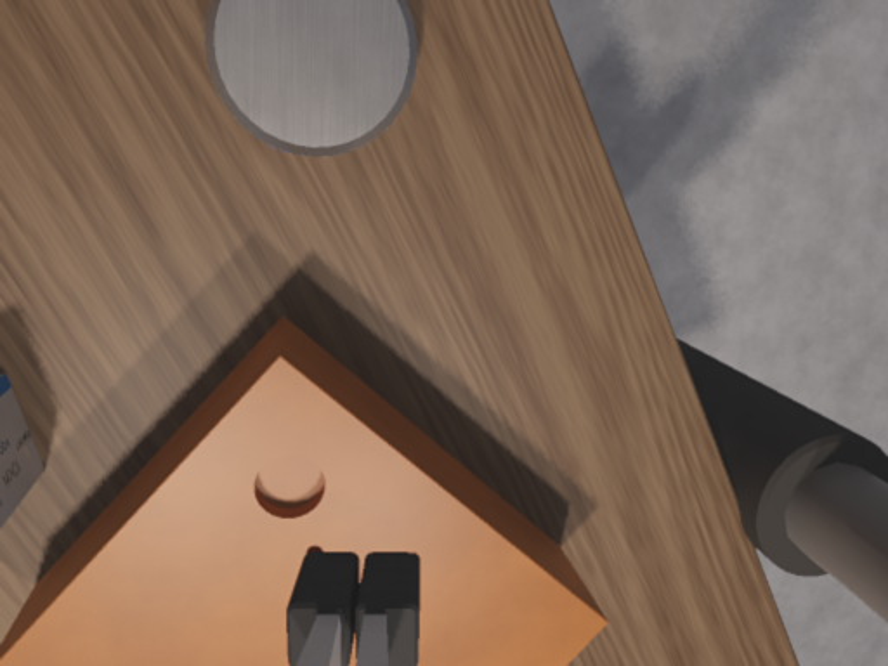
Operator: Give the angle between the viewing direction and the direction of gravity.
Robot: 18°.
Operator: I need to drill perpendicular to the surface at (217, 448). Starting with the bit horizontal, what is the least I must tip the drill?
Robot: 90°.
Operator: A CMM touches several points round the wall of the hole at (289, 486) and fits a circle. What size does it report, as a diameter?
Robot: 1.1 inches.
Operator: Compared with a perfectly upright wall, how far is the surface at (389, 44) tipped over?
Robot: 90°.
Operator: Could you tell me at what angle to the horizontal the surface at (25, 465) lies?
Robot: 90°.
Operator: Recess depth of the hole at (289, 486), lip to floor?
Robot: 0.3 inches.
